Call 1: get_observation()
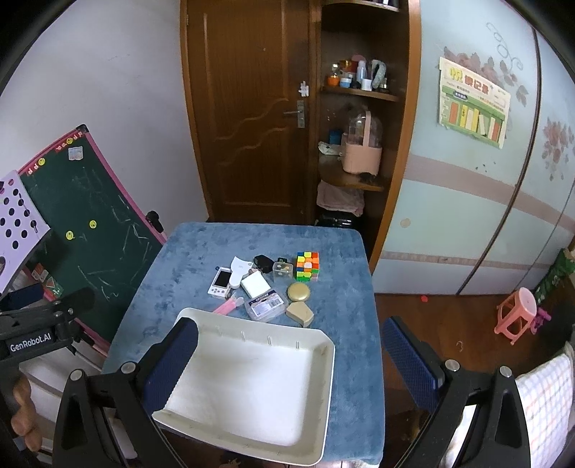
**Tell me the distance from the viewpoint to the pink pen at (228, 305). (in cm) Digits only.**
48.9

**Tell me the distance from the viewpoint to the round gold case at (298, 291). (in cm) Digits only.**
52.4

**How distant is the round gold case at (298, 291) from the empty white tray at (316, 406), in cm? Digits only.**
27.0

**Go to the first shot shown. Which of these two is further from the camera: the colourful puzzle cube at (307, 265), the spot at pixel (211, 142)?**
spot at pixel (211, 142)

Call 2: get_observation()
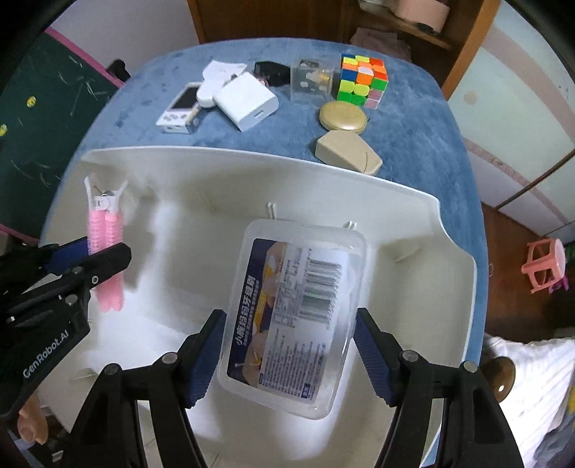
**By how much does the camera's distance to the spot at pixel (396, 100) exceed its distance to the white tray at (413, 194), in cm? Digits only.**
12.7

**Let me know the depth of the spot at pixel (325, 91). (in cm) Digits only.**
21.5

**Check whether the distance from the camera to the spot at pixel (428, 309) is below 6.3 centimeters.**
no

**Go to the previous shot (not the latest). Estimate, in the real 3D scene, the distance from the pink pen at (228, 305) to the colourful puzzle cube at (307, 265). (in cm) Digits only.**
21.1

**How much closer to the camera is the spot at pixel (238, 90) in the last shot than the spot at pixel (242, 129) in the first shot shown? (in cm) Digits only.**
109.2

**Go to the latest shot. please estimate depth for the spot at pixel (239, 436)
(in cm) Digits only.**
14.1

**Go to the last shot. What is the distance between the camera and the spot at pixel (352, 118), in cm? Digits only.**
19.7

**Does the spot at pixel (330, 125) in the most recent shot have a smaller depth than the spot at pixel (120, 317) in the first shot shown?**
yes

